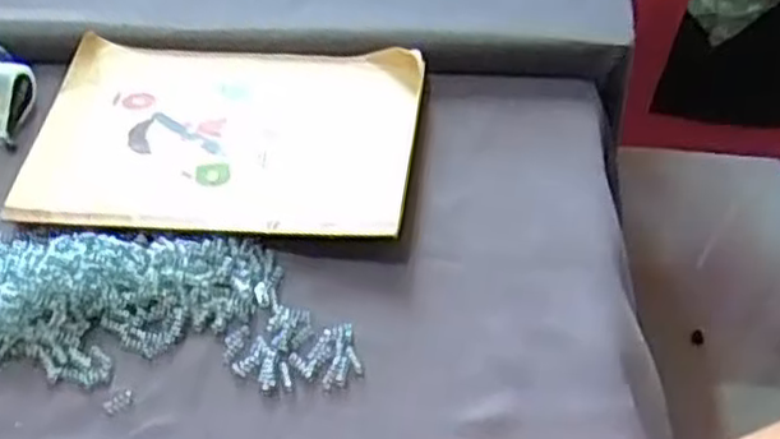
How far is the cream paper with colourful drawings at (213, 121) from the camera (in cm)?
50.1
